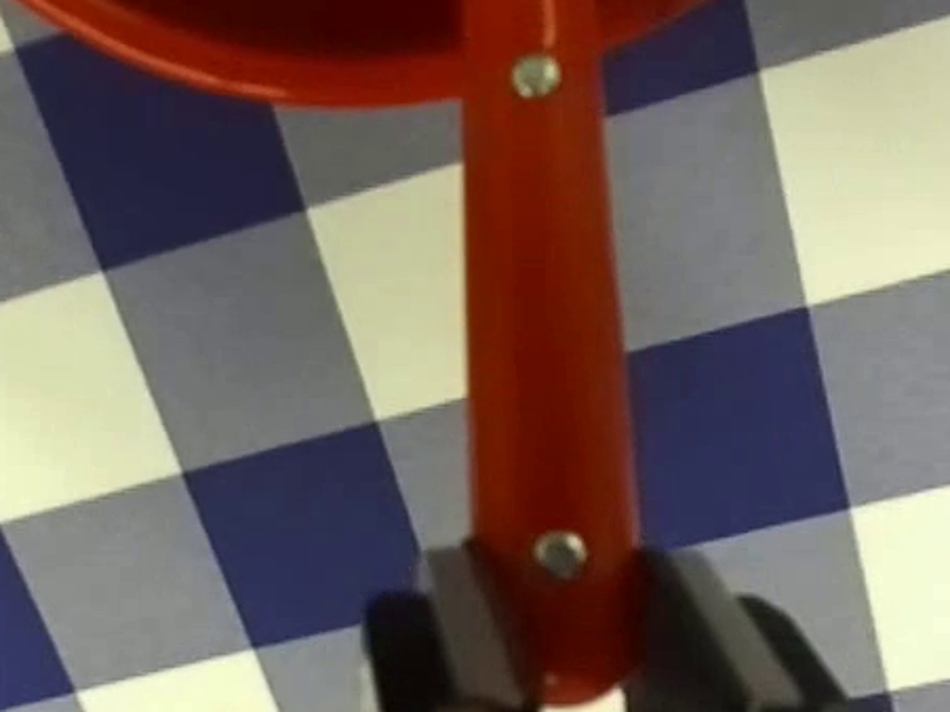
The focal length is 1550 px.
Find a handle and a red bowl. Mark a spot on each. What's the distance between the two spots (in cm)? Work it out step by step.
Handle: pixel (542, 300), depth ≈ 16.6 cm
Red bowl: pixel (281, 5), depth ≈ 22.9 cm
Difference in the image plane ≈ 5.8 cm
Depth difference = 22.9 - 16.6 = 6.3 cm
Distance = sqrt(difference in the image plane^2 + depth difference^2) = sqrt(5.8^2 + 6.3^2) = 8.6 cm
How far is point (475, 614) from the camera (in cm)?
15.2
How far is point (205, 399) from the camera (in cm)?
30.0
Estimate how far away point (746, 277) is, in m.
0.278
